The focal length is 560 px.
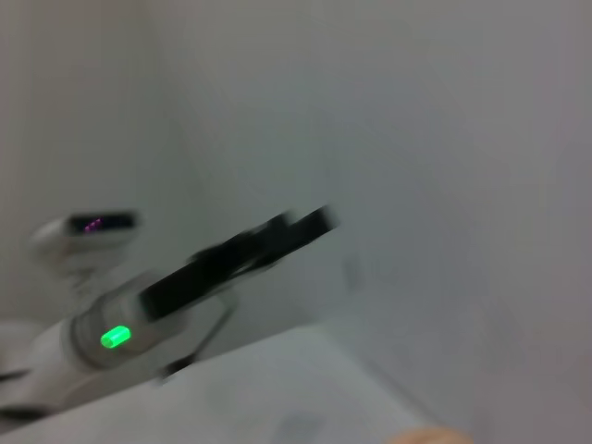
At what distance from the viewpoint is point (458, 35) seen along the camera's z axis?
1.211ft

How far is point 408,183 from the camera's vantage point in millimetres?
467

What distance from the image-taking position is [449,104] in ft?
1.29

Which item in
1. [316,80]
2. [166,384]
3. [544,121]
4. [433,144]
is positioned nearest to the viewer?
[544,121]

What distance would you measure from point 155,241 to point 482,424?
0.67 meters

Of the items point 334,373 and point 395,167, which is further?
point 334,373

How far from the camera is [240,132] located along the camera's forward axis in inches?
31.24

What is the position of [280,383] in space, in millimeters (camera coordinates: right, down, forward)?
(-26, 191, 670)

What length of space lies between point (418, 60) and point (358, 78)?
3.41 inches

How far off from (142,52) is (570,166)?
2.547 ft

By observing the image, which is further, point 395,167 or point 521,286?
point 395,167

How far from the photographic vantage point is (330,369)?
0.68 metres

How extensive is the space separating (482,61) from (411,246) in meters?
0.18

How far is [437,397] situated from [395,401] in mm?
74

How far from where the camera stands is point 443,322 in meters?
0.48

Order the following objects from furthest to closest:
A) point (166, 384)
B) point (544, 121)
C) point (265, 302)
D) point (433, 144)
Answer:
point (265, 302)
point (166, 384)
point (433, 144)
point (544, 121)

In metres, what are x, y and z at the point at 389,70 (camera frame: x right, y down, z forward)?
(0.069, -0.121, 0.446)

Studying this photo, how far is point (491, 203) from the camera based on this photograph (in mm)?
384

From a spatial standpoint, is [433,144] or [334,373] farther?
[334,373]

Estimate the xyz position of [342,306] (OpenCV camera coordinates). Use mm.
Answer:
(48, 100, 671)

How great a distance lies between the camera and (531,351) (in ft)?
1.29

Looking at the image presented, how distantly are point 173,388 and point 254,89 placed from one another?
38.8cm

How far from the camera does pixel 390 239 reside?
520 millimetres
